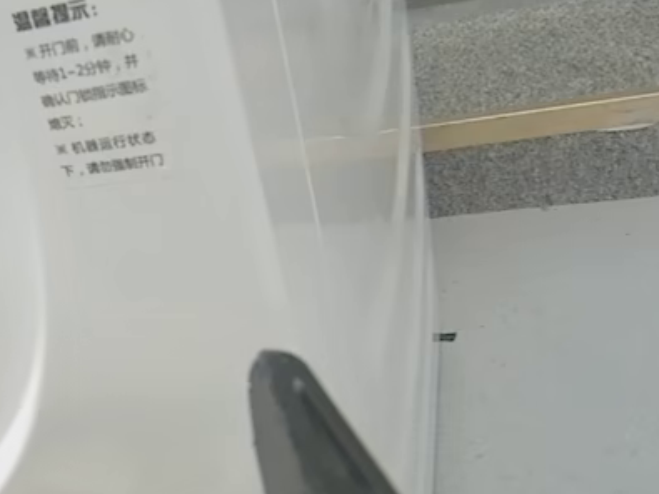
Compared to the spot at column 309, row 202, how much farther from the lens is the spot at column 624, row 424? Use mm. No need to be exact. Return JSON.
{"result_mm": 451}

Is the spot at column 299, row 84 less than 600 millimetres away from where the picture was taken? Return JSON.
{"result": true}

What's the difference between how far the spot at column 379, row 373 is and how far the spot at column 202, row 67 is from the camera? Use mm. No need to be exact. Return JSON.
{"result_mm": 206}

Depth difference? the spot at column 266, row 262 vs. the spot at column 224, row 50. Use mm. No need to be exact. Return JSON.
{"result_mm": 34}

Please compute the straight-line distance between the spot at column 624, row 424 and the spot at column 379, row 373. Use mm. No need to be exact. Return JSON.
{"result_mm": 383}

what's the real distance the spot at column 309, row 202 to the spot at column 224, row 50
Use mm. No need to be exact. Return JSON.
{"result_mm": 81}

Measure the straight-line distance from the spot at column 299, row 84 to the spot at column 266, row 262. Use mm. No need to be exact. Return JSON.
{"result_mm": 65}

